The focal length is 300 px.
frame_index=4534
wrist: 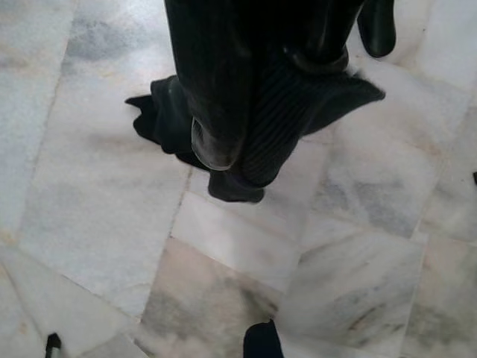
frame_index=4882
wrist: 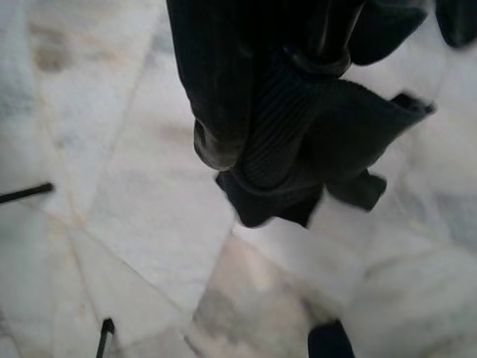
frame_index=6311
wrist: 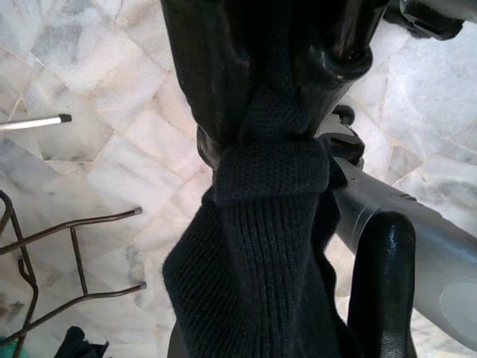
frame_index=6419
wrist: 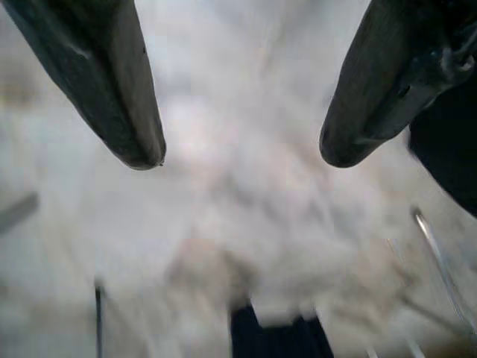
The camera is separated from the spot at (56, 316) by 85.7 cm.
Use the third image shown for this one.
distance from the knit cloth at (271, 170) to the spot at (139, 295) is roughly 132.6 cm
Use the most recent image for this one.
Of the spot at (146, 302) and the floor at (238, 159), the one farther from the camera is the spot at (146, 302).
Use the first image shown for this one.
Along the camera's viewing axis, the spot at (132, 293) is 62.4 cm out.
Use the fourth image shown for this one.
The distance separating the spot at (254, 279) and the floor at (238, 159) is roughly 37.3 cm.
